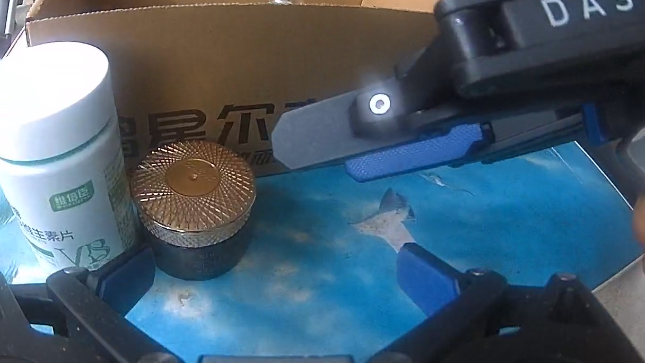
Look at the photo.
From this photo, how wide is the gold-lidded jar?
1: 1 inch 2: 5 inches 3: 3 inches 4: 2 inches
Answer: 4
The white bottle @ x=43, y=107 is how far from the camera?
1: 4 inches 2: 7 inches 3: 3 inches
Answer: 1
